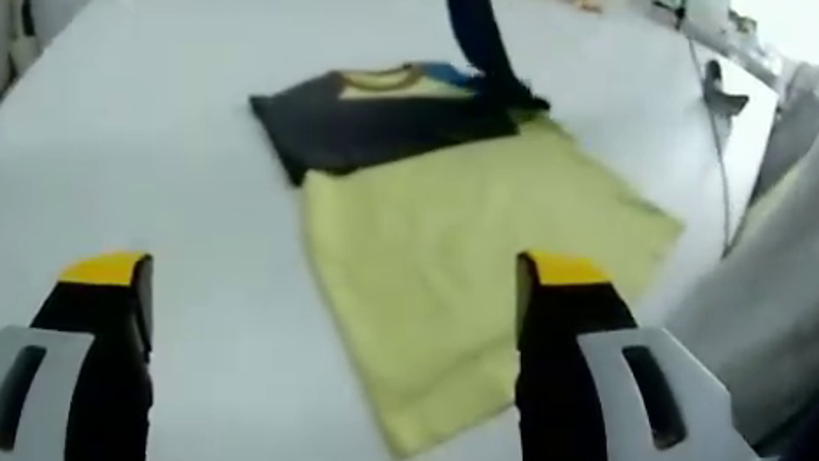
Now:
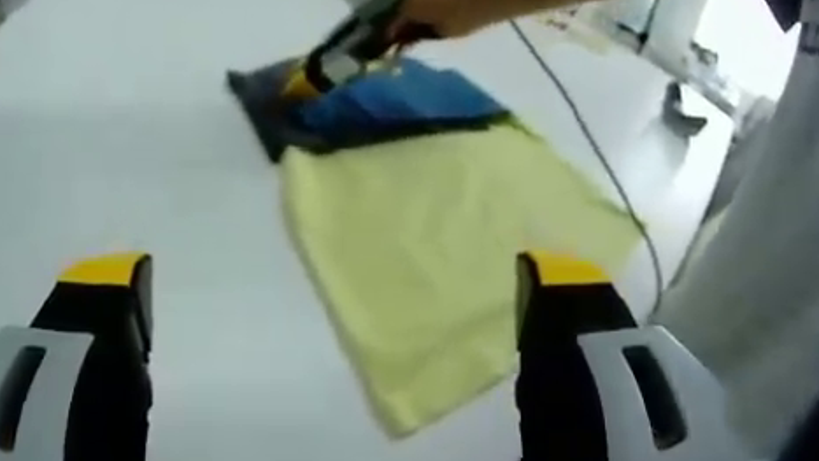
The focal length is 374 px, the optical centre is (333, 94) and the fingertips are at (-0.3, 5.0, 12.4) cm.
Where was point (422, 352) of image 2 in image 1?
[432, 373]
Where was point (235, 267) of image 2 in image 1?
[249, 290]
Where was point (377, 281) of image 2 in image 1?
[391, 301]
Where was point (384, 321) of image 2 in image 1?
[396, 342]
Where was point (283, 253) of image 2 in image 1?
[298, 278]
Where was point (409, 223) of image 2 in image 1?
[427, 238]
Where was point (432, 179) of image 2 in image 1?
[453, 191]
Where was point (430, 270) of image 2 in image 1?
[446, 288]
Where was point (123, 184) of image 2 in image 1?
[144, 211]
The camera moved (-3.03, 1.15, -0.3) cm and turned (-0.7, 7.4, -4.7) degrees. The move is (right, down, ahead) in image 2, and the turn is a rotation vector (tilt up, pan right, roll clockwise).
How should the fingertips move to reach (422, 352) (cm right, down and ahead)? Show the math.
In image 1: (432, 373)
Lens distortion: noticeable, but triangulation still works here
Without the rotation = (432, 373) rotated by (0.7, -7.4, 4.7) degrees = (359, 365)
Disparity in x = 359 - 422 = -63 px
Pixels from centre = 359 - 333 = 26 px
Depth = (focal length * move right - pixels from centre * move ahead) / disparity = (374 * (-3.03) - 26 * (-0.3)) / (-63) = (-1133.22 - (-7.8)) / (-63) = -1125.42 / (-63) = 17.9 cm
Right of the camera ~ 5.3 cm
Down from the camera ~ 15.4 cm
Offset = (right, down, depth) - fingertips = (5.3, 15.4, 17.9) - (-0.3, 5.0, 12.4) = (5.6, 10.4, 5.5) cm
Would closing now pinch that exact spot? no
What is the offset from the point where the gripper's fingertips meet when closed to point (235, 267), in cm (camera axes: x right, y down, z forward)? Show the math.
In image 1: (249, 290)
Lens distortion: noticeable, but triangulation still works here
Without the rotation = (249, 290) rotated by (0.7, -7.4, 4.7) degrees = (181, 282)
Disparity in x = 181 - 235 = -54 px
Pixels from centre = 181 - 333 = -152 px
Depth = (focal length * move right - pixels from centre * move ahead) / disparity = (374 * (-3.03) - (-152) * (-0.3)) / (-54) = (-1133.22 - 45.6) / (-54) = -1178.82 / (-54) = 21.8 cm
Right of the camera ~ -6.3 cm
Down from the camera ~ 11.2 cm
Offset = (right, down, depth) - fingertips = (-6.3, 11.2, 21.8) - (-0.3, 5.0, 12.4) = (-6.0, 6.2, 9.4) cm
Would closing now pinch that exact spot? no
